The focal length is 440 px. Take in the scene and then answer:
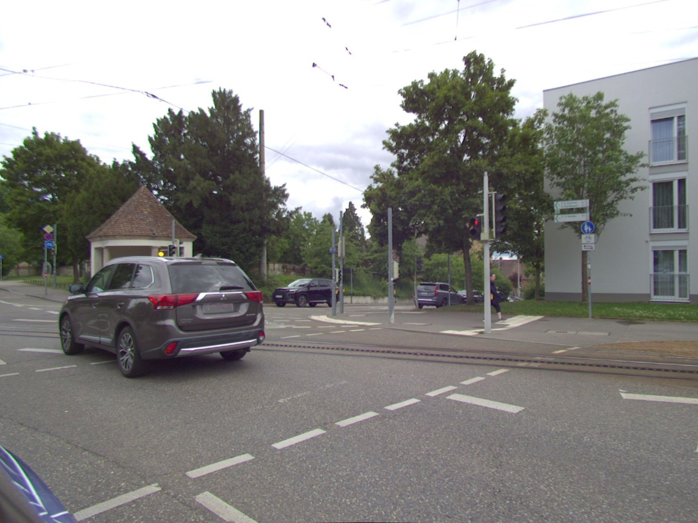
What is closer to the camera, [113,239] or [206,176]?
[113,239]

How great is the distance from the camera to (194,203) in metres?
24.4

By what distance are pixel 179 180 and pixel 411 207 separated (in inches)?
574

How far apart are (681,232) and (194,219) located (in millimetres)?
26418

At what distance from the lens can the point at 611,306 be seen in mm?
16090

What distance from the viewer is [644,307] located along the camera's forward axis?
52.1 feet

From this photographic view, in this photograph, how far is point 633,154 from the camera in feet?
58.1

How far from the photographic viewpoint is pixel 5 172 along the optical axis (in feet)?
116

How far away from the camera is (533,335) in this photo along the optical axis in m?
10.6

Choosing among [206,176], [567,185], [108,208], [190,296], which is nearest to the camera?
[190,296]

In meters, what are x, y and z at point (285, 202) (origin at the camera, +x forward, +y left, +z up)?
(27.85, 4.01, 3.64)

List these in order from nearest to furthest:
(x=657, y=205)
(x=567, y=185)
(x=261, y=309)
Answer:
(x=261, y=309)
(x=567, y=185)
(x=657, y=205)

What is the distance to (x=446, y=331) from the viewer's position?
37.5 ft

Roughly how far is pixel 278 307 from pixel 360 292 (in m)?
29.9

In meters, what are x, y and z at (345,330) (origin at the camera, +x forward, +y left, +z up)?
(11.66, 0.08, -1.79)

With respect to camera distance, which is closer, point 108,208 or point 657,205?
point 657,205

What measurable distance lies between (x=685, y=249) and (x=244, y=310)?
60.7 feet

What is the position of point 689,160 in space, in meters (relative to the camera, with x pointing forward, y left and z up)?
(16.61, -13.47, 3.89)

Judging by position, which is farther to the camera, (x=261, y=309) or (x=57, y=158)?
(x=57, y=158)

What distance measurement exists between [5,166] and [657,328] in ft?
142

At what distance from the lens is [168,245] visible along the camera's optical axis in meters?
24.2

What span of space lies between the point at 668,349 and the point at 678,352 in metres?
0.72

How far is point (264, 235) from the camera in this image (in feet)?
90.9
